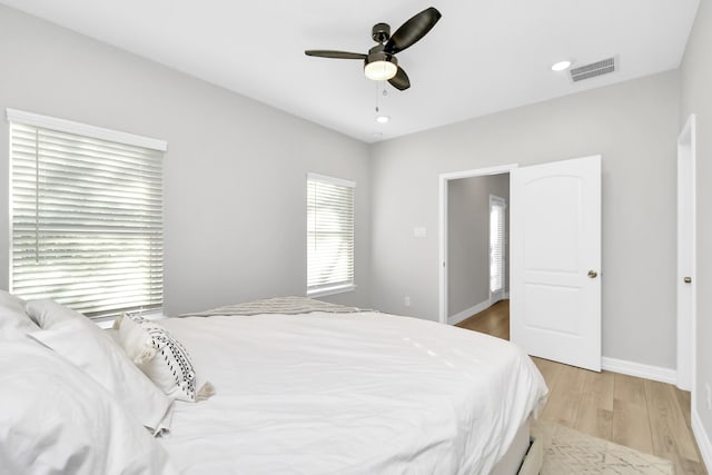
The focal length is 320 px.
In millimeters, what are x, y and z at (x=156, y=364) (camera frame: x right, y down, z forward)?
(-741, 471, 1195)

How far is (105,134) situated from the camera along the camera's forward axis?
244 centimetres

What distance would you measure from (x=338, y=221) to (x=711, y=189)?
11.4 feet

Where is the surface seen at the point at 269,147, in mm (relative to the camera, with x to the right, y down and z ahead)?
(-963, -1006, 3598)

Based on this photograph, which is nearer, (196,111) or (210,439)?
(210,439)

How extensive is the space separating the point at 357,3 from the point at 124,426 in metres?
2.39

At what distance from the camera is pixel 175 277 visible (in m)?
2.86

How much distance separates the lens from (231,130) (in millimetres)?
3256

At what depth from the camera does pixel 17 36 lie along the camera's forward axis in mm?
2115

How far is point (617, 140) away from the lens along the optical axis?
3070 mm

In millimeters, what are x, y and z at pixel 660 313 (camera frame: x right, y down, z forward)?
(2721, 676, 2881)

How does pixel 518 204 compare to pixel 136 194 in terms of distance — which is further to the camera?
pixel 518 204

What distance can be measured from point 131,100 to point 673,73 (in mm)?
4603

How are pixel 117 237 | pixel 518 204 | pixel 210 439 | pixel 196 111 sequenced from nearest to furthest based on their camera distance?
pixel 210 439 → pixel 117 237 → pixel 196 111 → pixel 518 204

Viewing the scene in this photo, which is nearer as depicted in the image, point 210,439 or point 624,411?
point 210,439

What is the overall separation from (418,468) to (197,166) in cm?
297

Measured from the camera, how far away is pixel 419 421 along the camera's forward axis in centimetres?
104

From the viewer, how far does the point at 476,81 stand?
3.05m

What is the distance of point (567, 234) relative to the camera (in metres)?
3.23

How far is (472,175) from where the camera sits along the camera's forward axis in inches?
157

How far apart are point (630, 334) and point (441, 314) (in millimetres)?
1912

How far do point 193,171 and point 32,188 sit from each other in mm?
1085

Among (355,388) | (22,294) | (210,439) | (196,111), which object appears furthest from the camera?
(196,111)
